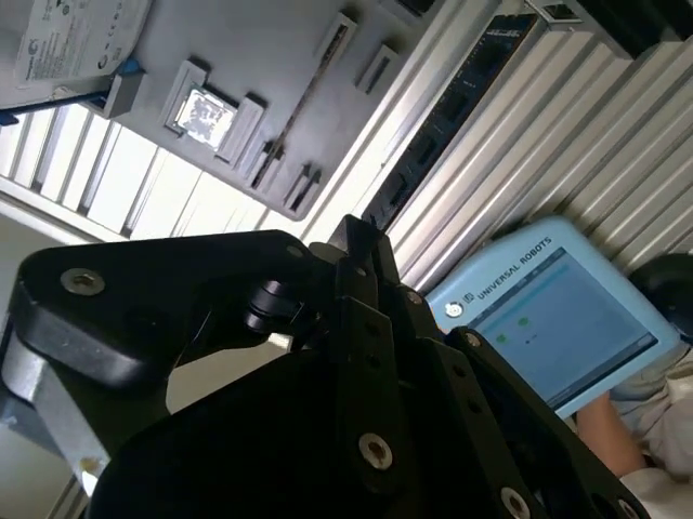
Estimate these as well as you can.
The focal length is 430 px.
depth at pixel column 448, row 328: 40.3cm
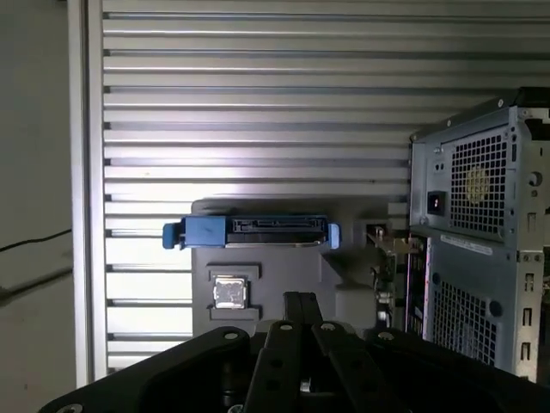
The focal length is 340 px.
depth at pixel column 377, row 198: 38.0cm
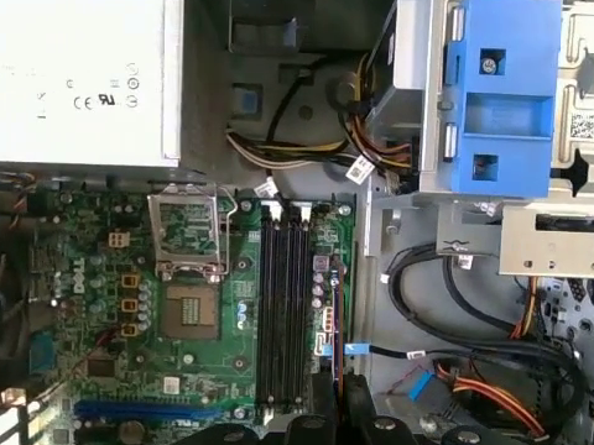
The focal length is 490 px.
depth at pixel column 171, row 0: 21.5cm
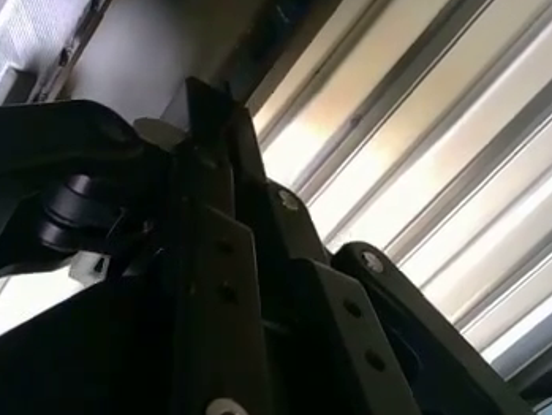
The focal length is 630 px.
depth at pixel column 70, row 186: 10.1cm
